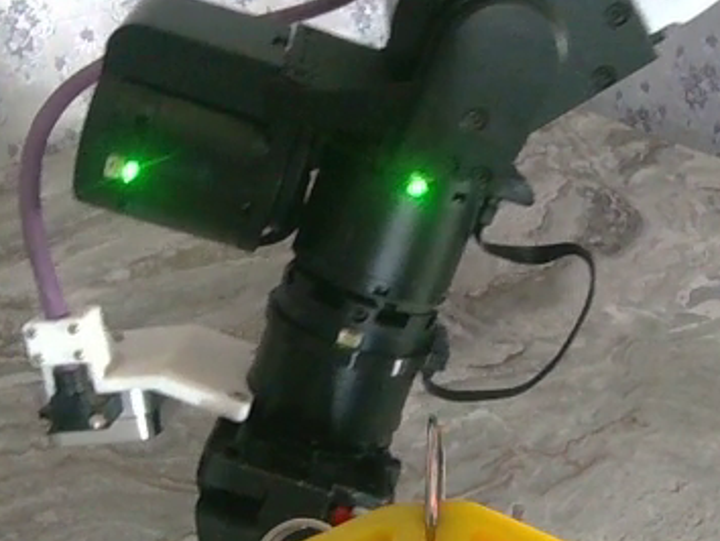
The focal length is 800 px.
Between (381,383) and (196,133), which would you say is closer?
(196,133)

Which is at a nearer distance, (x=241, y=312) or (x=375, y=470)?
(x=375, y=470)

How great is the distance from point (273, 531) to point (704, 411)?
291mm

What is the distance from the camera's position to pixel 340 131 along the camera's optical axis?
0.235 meters

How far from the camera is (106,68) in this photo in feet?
0.757

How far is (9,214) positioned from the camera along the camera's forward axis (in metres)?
0.610

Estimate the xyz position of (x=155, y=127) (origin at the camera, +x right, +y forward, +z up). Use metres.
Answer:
(-0.059, 0.233, 0.041)

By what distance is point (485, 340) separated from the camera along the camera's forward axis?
1.624 feet

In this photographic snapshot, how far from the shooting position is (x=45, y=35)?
2.252ft

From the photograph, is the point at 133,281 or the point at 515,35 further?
the point at 133,281

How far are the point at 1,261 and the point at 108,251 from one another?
70 mm

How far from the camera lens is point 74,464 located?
413 mm

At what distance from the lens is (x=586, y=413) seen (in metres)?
0.443

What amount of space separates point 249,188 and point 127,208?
0.125 feet

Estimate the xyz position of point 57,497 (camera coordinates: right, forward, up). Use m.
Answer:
(-0.145, 0.396, -0.109)

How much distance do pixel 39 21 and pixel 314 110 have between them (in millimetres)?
539

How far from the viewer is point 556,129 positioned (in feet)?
2.490
